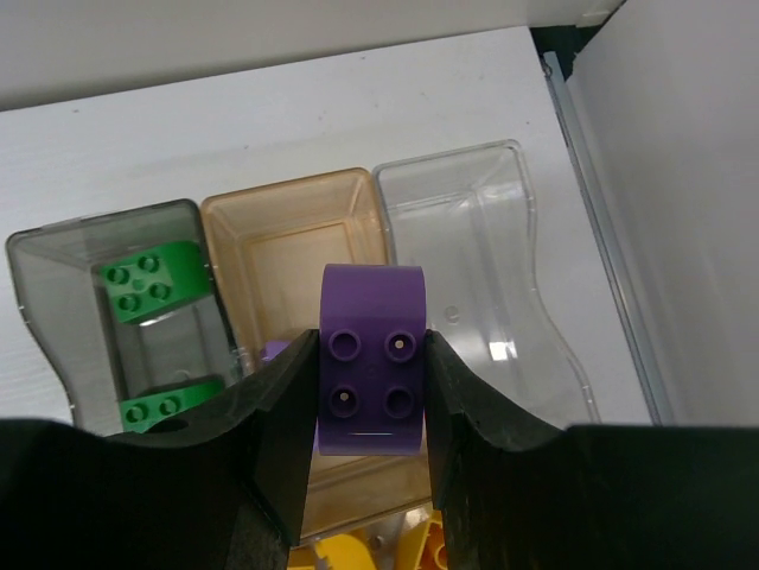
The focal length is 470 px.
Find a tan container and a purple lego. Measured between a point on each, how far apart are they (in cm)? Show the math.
Tan container: pixel (291, 244), depth ≈ 27.7 cm
Purple lego: pixel (371, 344), depth ≈ 13.7 cm
Gap in the image plane ≈ 6.7 cm
Depth gap = 27.7 − 13.7 = 14.0 cm
Straight-line distance = √(gap in the image plane² + depth gap²) = √(6.7² + 14.0²) = 15.5 cm
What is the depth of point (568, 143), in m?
0.327
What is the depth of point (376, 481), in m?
0.248
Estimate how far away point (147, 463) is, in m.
0.045
